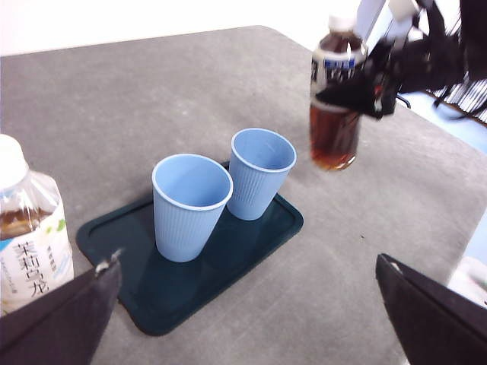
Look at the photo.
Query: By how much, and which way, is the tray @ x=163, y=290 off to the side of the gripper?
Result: left 95 millimetres
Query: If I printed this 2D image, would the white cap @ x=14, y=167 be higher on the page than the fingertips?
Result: yes
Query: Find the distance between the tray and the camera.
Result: 380 millimetres
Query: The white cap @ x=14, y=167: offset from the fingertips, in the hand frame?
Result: left 132 millimetres, up 11 millimetres and forward 79 millimetres
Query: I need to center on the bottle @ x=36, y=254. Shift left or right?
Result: left
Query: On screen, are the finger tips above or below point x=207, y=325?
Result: above
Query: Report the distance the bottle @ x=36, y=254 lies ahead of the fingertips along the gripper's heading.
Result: 85 millimetres
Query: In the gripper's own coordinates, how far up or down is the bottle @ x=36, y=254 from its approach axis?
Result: down 48 millimetres
